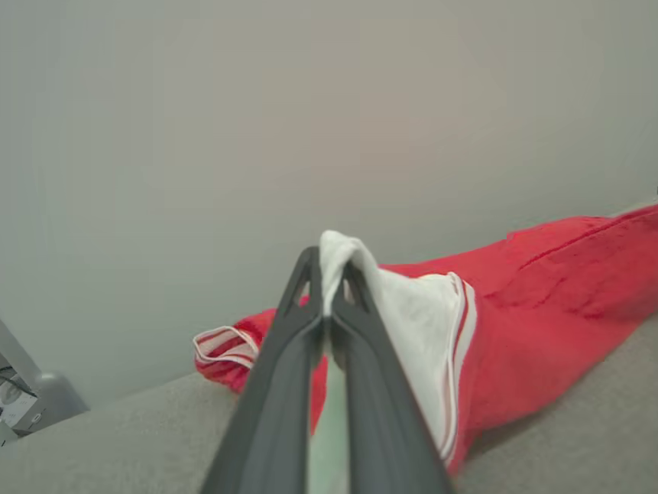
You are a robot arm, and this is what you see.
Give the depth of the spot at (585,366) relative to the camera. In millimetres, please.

Estimated at 234 millimetres.

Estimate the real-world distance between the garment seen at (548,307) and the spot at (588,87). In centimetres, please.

Roughly 47.9 centimetres.

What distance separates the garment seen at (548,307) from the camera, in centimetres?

Roughly 26.3 centimetres from the viewpoint.

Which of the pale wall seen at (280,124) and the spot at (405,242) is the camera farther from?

Farther: the spot at (405,242)

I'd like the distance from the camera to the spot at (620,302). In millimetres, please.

About 267 millimetres from the camera.

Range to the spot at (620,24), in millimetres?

529 millimetres or so.

